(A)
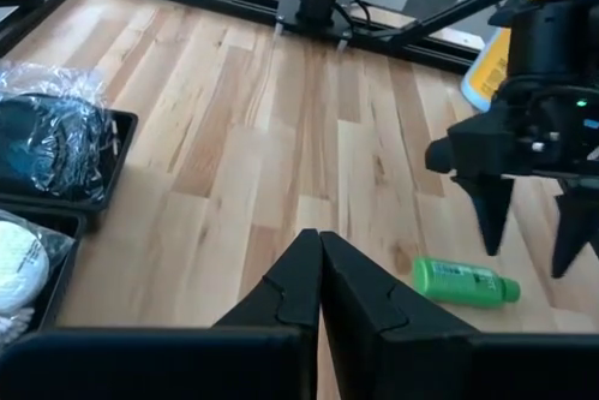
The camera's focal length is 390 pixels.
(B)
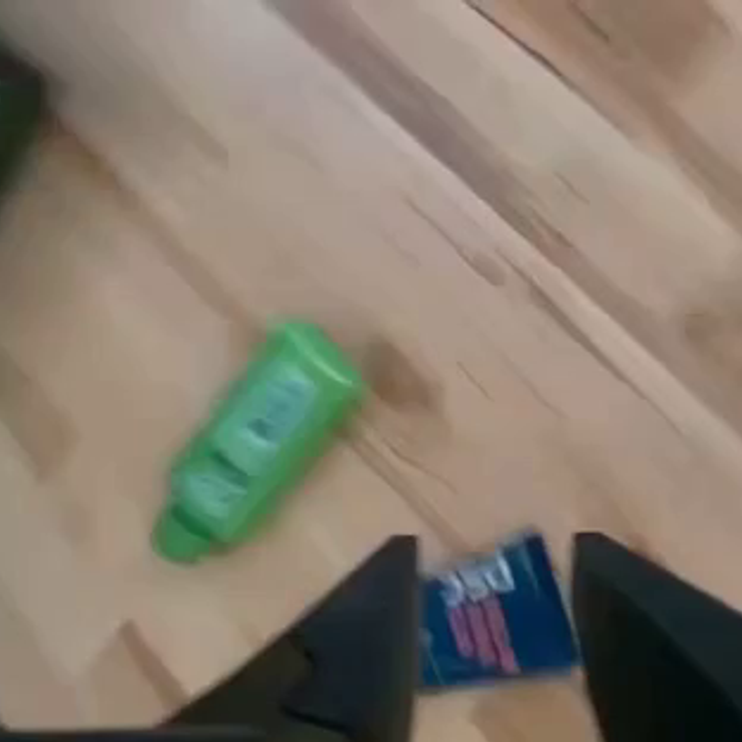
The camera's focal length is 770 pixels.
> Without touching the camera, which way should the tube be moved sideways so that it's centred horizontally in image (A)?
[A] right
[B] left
B
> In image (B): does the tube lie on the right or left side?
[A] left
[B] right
A
